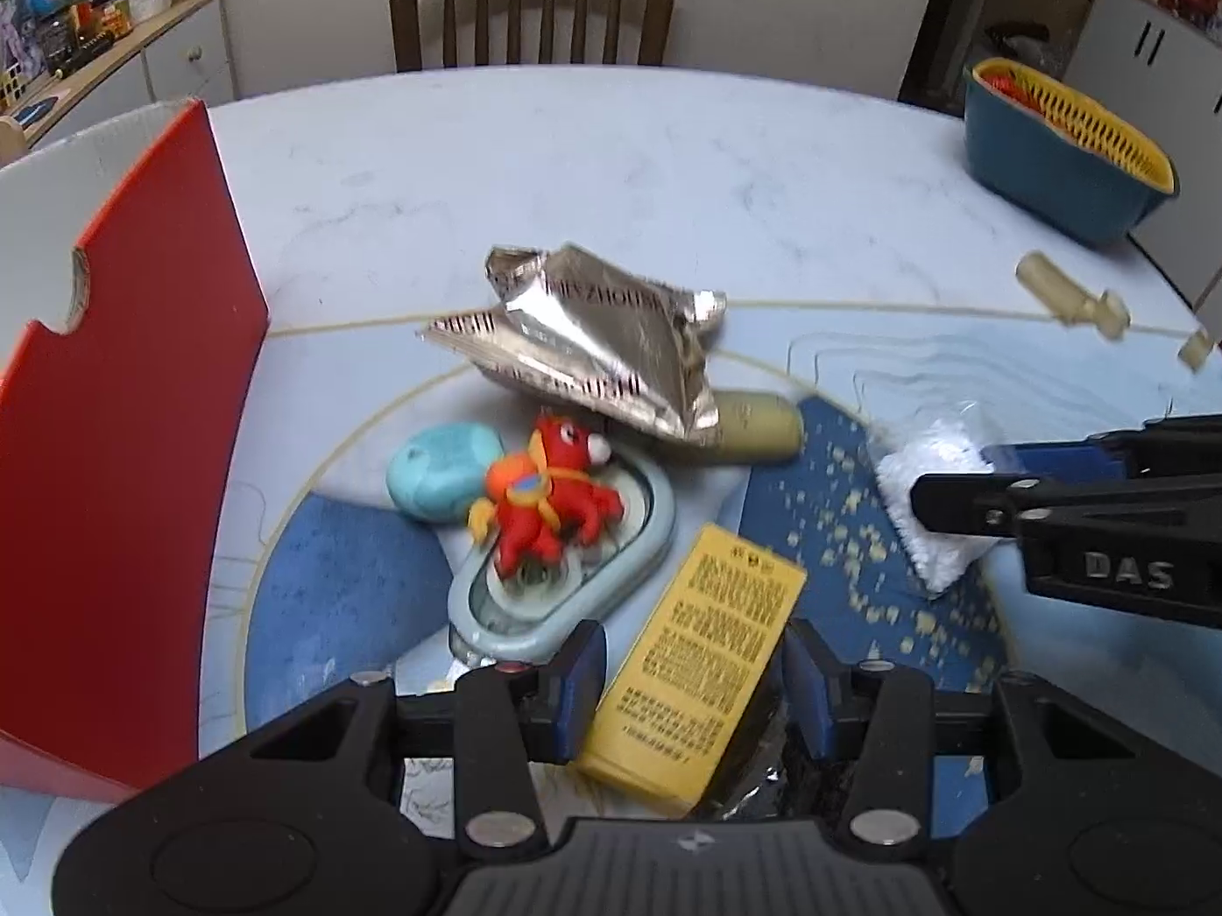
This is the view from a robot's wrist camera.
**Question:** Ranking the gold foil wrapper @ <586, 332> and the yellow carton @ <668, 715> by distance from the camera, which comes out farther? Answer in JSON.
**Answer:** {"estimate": "gold foil wrapper"}

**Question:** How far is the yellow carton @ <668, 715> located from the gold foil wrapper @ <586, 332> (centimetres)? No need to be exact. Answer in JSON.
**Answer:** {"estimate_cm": 12}

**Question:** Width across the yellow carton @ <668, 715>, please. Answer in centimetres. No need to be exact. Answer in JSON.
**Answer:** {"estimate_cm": 3}

